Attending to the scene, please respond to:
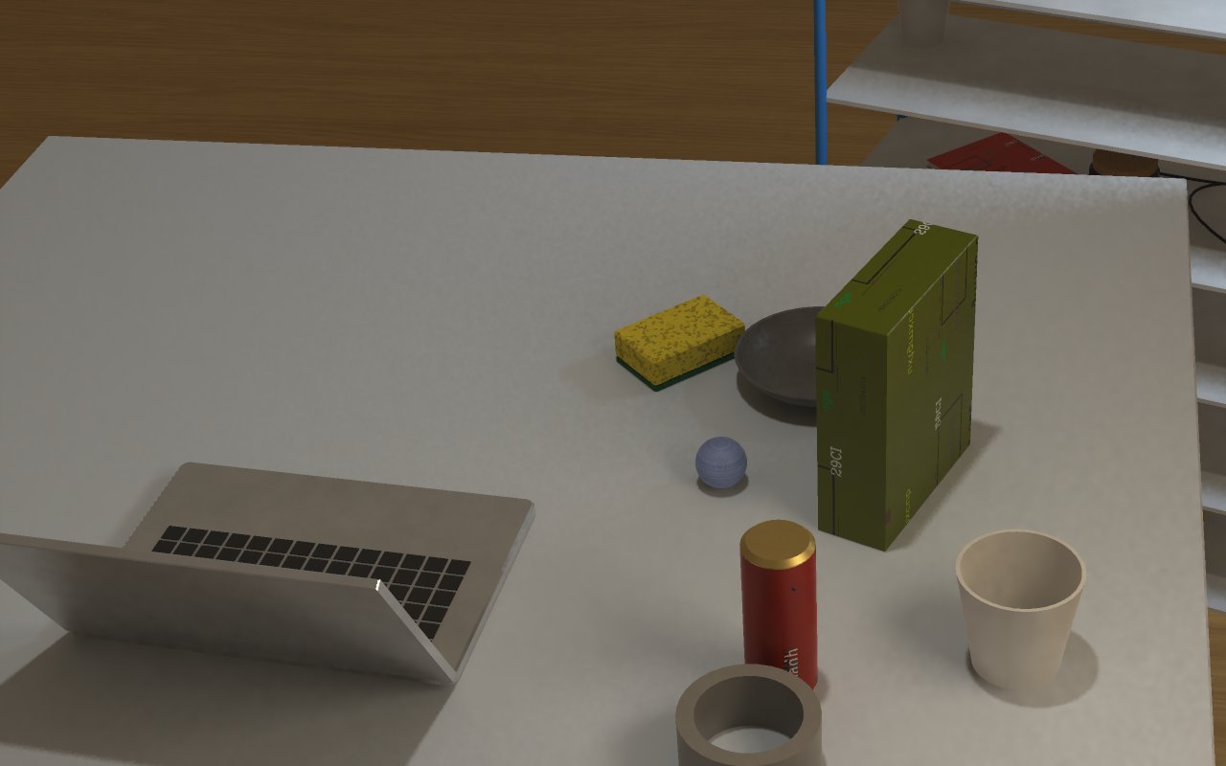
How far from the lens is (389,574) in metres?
1.606

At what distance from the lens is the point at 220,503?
1699mm

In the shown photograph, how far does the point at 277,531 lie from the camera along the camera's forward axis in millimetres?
1662

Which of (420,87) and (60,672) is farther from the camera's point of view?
(420,87)

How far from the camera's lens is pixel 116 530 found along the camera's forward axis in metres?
1.697

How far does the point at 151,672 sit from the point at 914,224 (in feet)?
2.261

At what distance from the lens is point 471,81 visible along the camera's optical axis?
4283 millimetres

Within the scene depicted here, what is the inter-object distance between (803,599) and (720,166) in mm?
821

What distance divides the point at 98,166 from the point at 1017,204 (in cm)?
99.8

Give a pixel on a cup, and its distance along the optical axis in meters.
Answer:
(1019,583), 1.499 meters

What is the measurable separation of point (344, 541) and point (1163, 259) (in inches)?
32.79

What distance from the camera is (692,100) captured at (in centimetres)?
414.4

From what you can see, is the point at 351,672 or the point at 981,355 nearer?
the point at 351,672

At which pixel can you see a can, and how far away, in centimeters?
[780,597], 141.2 centimeters

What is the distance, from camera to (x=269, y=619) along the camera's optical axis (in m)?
1.444

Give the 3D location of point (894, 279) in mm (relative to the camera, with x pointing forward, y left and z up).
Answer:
(1553, -215, 79)

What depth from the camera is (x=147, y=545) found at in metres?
1.659

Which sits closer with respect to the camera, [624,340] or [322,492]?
[322,492]

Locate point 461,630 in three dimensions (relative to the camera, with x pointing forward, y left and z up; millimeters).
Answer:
(1546, 115, -188)
